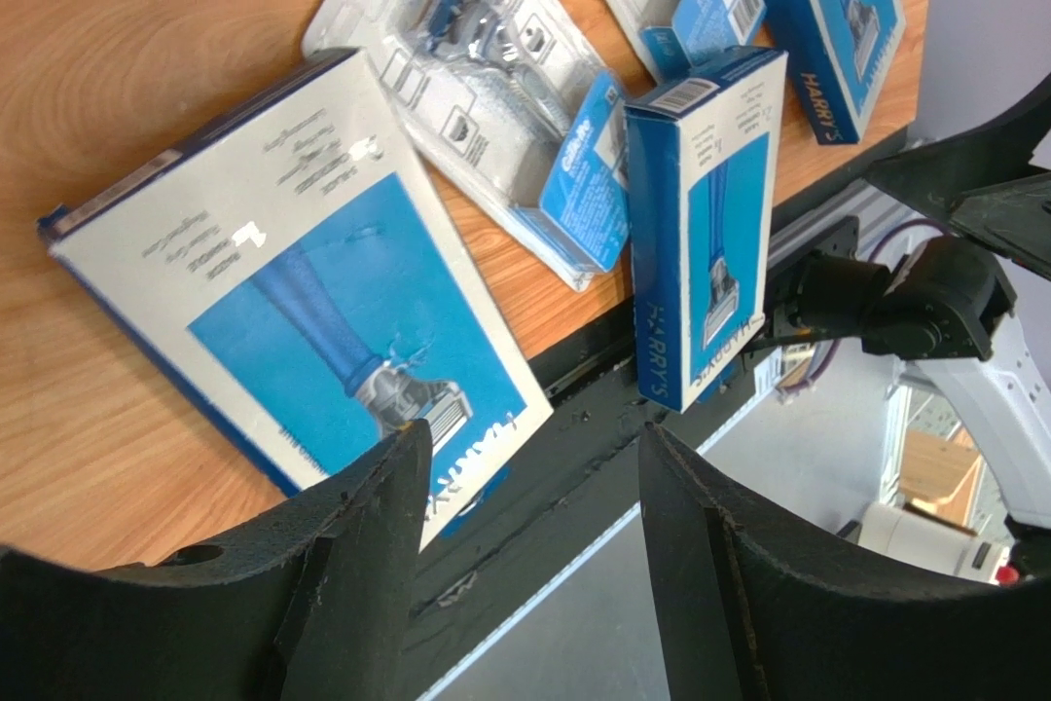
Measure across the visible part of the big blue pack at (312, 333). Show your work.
Physical size ~ 11.4 cm
Endpoints: (196, 404), (463, 244)
Size in the image = sqrt((463 - 196)**2 + (404 - 244)**2) = 311 px
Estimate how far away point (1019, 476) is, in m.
0.492
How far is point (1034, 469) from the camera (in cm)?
48.1
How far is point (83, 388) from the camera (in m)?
0.213
